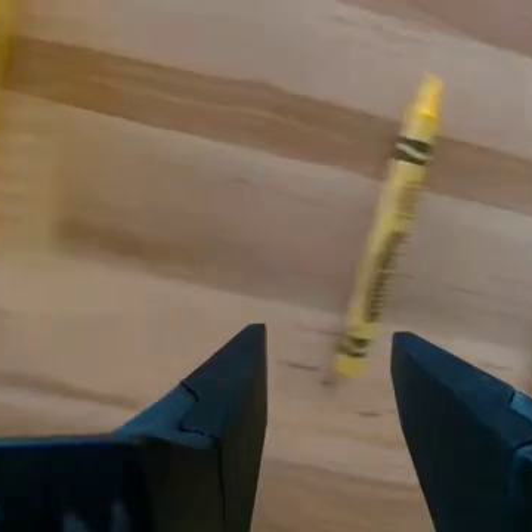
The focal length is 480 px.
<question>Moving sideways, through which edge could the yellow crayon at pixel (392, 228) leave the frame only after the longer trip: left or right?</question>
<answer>left</answer>
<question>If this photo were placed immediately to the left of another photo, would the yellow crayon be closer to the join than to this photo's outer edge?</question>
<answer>yes</answer>
